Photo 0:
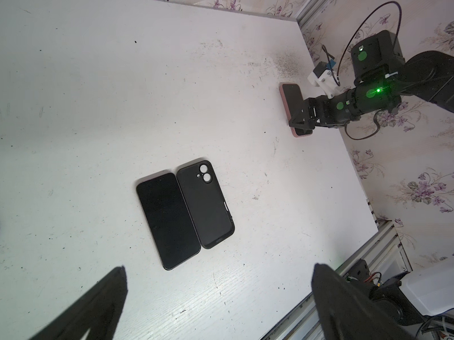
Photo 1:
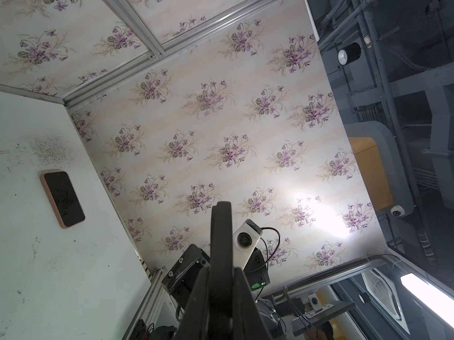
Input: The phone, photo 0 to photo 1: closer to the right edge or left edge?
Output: left edge
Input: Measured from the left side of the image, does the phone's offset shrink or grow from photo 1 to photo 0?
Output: grow
